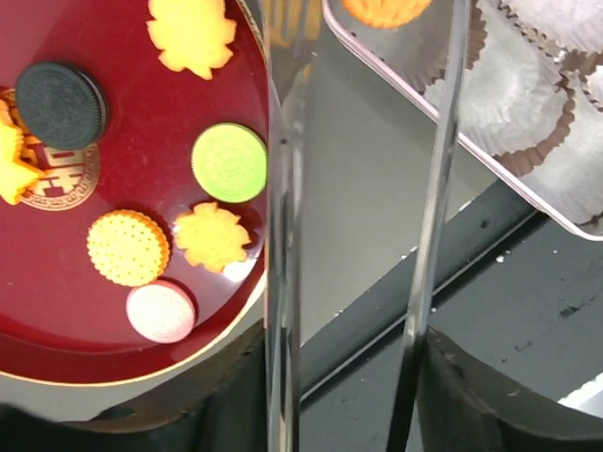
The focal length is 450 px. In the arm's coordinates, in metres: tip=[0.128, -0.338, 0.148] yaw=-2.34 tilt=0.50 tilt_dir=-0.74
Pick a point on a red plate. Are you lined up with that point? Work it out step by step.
Red plate: pixel (46, 321)
Where the gripper would land: (349, 221)
Gap right in the image: about -0.210 m
Gap up in the image: about -0.070 m
Image right, in the arm's axes = (cos(yaw), sin(yaw)) = (cos(-2.34), sin(-2.34)) = (-0.696, -0.718)
Image up, in the arm's axes = (-sin(yaw), cos(yaw)) = (0.718, -0.696)
Move = gap right * image right + gap up * image up = -0.210 * (-0.696, -0.718) + (-0.070) * (0.718, -0.696) = (0.096, 0.200) m
New position = tip + move = (0.128, -0.338) + (0.096, 0.200) = (0.224, -0.138) m
Length of the move = sqrt(0.096^2 + 0.200^2) = 0.222 m
Lined up (within 0.02 m)? 0.222 >= 0.02, so no
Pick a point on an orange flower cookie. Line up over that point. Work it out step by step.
Orange flower cookie: pixel (210, 234)
Where the gripper would land: (349, 221)
Gap right in the image: about -0.081 m
Gap up in the image: about -0.002 m
Image right, in the arm's axes = (cos(yaw), sin(yaw)) = (cos(-2.34), sin(-2.34)) = (-0.696, -0.718)
Image up, in the arm's axes = (-sin(yaw), cos(yaw)) = (0.718, -0.696)
Move = gap right * image right + gap up * image up = -0.081 * (-0.696, -0.718) + (-0.002) * (0.718, -0.696) = (0.055, 0.060) m
New position = tip + move = (0.128, -0.338) + (0.055, 0.060) = (0.183, -0.278) m
Length of the move = sqrt(0.055^2 + 0.060^2) = 0.081 m
Lined up before moving (within 0.02 m)? 0.081 >= 0.02, so no
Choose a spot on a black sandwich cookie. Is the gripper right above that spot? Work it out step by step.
Black sandwich cookie: pixel (61, 103)
Where the gripper would land: (349, 221)
Gap right in the image: about -0.153 m
Gap up in the image: about 0.072 m
Image right, in the arm's axes = (cos(yaw), sin(yaw)) = (cos(-2.34), sin(-2.34)) = (-0.696, -0.718)
Image up, in the arm's axes = (-sin(yaw), cos(yaw)) = (0.718, -0.696)
Move = gap right * image right + gap up * image up = -0.153 * (-0.696, -0.718) + 0.072 * (0.718, -0.696) = (0.158, 0.060) m
New position = tip + move = (0.128, -0.338) + (0.158, 0.060) = (0.286, -0.278) m
Length of the move = sqrt(0.158^2 + 0.060^2) = 0.169 m
Lined up (within 0.02 m)? 0.169 >= 0.02, so no
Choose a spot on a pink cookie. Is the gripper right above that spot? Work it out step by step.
Pink cookie: pixel (161, 313)
Where the gripper would land: (349, 221)
Gap right in the image: about -0.123 m
Gap up in the image: about -0.058 m
Image right, in the arm's axes = (cos(yaw), sin(yaw)) = (cos(-2.34), sin(-2.34)) = (-0.696, -0.718)
Image up, in the arm's axes = (-sin(yaw), cos(yaw)) = (0.718, -0.696)
Move = gap right * image right + gap up * image up = -0.123 * (-0.696, -0.718) + (-0.058) * (0.718, -0.696) = (0.044, 0.129) m
New position = tip + move = (0.128, -0.338) + (0.044, 0.129) = (0.172, -0.209) m
Length of the move = sqrt(0.044^2 + 0.129^2) = 0.136 m
Lined up (within 0.02 m)? 0.136 >= 0.02, so no
